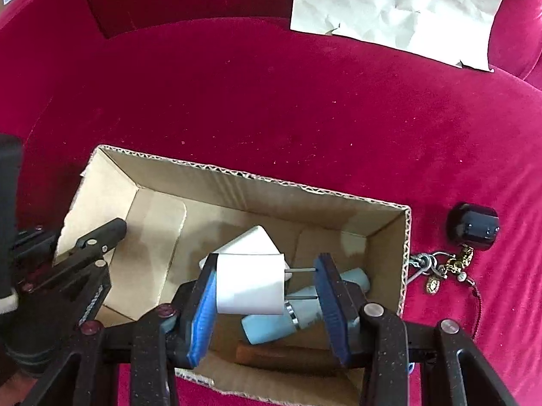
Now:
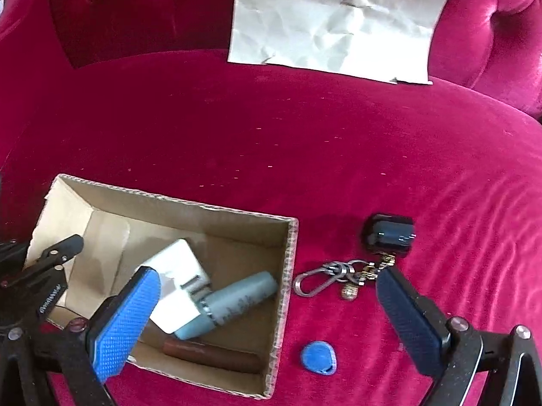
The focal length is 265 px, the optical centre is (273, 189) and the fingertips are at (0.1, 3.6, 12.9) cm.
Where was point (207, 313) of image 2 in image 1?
[290, 312]
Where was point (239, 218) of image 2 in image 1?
[345, 203]
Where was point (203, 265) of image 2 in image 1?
[284, 256]
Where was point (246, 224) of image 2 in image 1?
[351, 210]
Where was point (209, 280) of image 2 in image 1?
[291, 274]
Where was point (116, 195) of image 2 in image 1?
[170, 171]
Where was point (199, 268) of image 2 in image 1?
[283, 261]
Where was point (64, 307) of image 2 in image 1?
[112, 309]
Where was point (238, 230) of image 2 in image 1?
[335, 217]
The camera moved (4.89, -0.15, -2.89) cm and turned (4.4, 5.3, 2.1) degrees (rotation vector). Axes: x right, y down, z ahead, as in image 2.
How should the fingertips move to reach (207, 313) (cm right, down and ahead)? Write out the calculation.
Match in image 1: (290, 312)
Lens distortion: too large to triangulate
Estimated depth ≈ 17.0 cm
Right of the camera ≈ -4.7 cm
Down from the camera ≈ 8.9 cm
From the fingertips = (right, down, depth) - fingertips = (-4.7, 8.9, 17.0) - (0.1, 3.6, 12.9) = (-4.8, 5.3, 4.1) cm
Between the fingers? no
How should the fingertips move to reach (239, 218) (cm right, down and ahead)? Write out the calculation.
Match in image 1: (345, 203)
Lens distortion: small
Corrected for the turn = (345, 203) rotated by (-4.4, -5.3, -2.1) degrees = (320, 221)
Shift in x = 320 - 239 = 81 px
Pixels from centre = 320 - 273 = 47 px
Depth = (focal length * move right - pixels from centre * move ahead) / shift = (265 * 4.89 - 47 * (-2.89)) / 81 = (1295.85 - (-135.83)) / 81 = 1431.68 / 81 = 17.7 cm
Right of the camera = (x - centre x) * depth / focal length = (239 - 273) * 17.7 / 265 = -2.3 cm
Down from the camera = (y - centre y) * depth / focal length = (218 - 189) * 17.7 / 265 = 1.9 cm
From the fingertips = (right, down, depth) - fingertips = (-2.3, 1.9, 17.7) - (0.1, 3.6, 12.9) = (-2.4, -1.7, 4.8) cm
Between the fingers? no
